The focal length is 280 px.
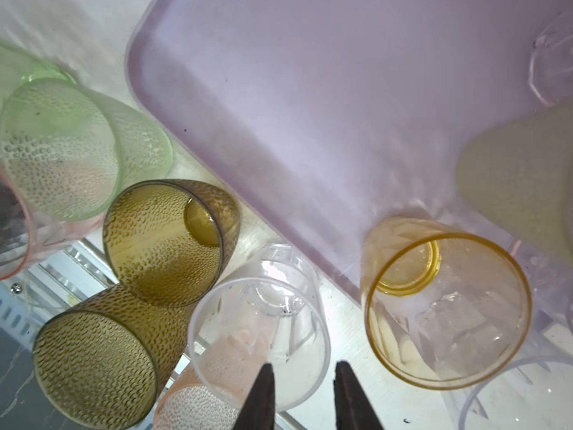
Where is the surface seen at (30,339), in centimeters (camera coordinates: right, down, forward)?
(-25.0, 11.5, 28.5)

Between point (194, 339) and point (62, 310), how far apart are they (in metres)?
0.192

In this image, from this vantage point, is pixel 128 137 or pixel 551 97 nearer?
pixel 128 137

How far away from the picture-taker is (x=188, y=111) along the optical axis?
22.5cm

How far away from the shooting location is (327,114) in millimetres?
212

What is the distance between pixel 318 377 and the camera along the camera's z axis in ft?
0.523

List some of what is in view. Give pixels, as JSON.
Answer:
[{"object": "clear glass", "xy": [259, 329]}]

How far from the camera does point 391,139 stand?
0.689 ft

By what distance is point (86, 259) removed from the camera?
266 millimetres

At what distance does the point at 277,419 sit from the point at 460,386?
196 mm

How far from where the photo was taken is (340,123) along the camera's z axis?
0.213m

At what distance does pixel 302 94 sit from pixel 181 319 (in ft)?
0.581

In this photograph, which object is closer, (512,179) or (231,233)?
(512,179)

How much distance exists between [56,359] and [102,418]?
45mm

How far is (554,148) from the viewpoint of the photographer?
0.356 ft

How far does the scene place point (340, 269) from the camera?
0.234 m

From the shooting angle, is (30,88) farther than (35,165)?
No

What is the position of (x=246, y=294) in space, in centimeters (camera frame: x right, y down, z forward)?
(-3.4, 6.5, 24.4)
